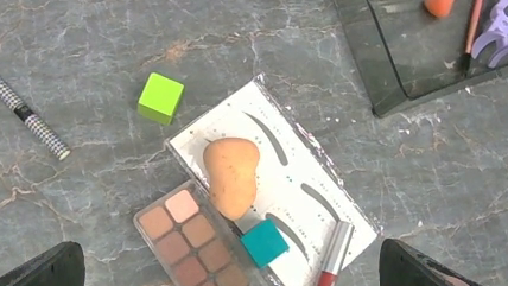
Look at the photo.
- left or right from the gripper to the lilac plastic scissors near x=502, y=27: right
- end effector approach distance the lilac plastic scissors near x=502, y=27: 29 cm
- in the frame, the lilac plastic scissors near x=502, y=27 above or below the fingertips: above
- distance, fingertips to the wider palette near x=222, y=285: 21 cm
